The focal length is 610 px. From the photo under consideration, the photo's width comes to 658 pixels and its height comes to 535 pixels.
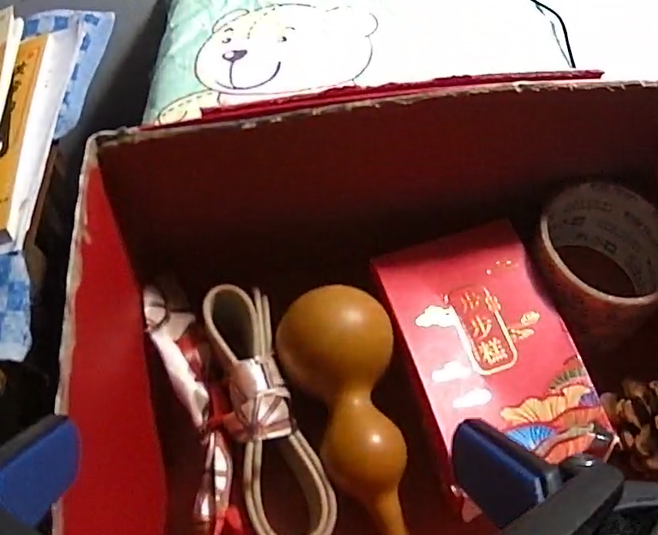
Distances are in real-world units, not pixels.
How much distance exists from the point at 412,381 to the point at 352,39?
0.310 meters

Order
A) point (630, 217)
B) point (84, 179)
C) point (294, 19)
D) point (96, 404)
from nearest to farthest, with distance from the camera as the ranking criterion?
point (96, 404), point (84, 179), point (630, 217), point (294, 19)

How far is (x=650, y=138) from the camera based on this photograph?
11.04 inches

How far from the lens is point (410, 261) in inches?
11.67

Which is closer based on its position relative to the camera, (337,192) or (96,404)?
(96,404)

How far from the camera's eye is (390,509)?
25.1 centimetres

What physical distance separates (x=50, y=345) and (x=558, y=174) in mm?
344

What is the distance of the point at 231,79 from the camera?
44.9cm

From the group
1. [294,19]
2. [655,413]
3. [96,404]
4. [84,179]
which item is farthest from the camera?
[294,19]

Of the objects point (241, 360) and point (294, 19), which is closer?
point (241, 360)

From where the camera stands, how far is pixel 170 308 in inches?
11.47

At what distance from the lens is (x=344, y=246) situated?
1.038 ft

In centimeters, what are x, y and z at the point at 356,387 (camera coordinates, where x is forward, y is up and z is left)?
(26.7, -5.3, -1.3)

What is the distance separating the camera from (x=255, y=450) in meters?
0.246

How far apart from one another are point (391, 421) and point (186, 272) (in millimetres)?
132

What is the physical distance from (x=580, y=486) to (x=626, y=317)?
0.208 metres

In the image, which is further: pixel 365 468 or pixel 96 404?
pixel 365 468

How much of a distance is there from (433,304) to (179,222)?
0.127 metres

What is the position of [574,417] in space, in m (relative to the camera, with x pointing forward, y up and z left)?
(0.249, -0.066, -0.110)

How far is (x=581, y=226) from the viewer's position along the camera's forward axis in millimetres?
332

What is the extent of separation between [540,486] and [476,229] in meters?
0.218

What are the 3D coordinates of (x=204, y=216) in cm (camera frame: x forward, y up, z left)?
(28.2, 2.4, 5.9)

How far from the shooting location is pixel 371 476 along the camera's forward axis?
249mm
